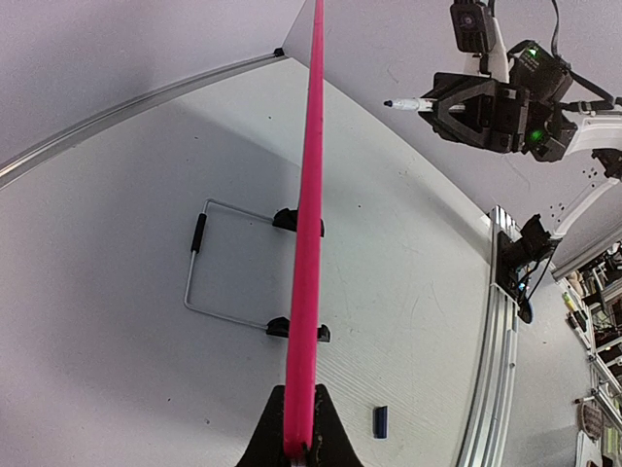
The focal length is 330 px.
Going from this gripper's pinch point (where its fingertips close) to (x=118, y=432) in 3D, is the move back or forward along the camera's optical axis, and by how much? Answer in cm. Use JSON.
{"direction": "forward", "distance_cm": 14.1}

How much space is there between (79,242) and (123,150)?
0.531ft

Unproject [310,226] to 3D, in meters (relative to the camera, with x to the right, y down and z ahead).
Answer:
(0.002, 0.000, 0.086)

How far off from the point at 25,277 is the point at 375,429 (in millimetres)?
437

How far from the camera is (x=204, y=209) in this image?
425 mm

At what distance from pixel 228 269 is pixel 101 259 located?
0.501 ft

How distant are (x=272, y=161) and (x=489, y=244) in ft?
1.82

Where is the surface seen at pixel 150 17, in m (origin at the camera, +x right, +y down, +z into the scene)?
(-0.238, -0.328, 0.409)

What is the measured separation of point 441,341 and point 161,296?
0.41 metres

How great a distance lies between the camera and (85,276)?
0.995 feet

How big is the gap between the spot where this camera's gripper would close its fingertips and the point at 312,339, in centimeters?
3.6

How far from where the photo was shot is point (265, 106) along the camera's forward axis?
24.61 inches

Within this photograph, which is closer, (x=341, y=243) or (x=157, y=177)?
(x=157, y=177)

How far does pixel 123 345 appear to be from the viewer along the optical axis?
0.28 meters

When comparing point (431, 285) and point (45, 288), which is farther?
point (431, 285)

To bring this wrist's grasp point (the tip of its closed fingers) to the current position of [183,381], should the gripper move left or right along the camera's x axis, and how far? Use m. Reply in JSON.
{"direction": "left", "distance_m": 0.120}

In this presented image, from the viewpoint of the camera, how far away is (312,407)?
65 mm

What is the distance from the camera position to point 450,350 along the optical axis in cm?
46.9

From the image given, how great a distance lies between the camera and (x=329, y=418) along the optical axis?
0.07 meters

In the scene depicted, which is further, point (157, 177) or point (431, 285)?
point (431, 285)

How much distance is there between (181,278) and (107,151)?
220 millimetres

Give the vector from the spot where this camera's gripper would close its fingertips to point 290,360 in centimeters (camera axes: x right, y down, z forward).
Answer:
(-0.3, -2.3, -2.6)

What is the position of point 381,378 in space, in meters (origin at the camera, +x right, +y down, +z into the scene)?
(0.102, 0.195, 0.391)

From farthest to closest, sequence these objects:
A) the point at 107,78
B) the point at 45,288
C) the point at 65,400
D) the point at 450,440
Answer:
the point at 107,78 > the point at 450,440 > the point at 45,288 > the point at 65,400

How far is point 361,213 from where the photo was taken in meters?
0.56

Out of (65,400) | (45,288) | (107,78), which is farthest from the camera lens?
(107,78)

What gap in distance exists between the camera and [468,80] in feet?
0.82
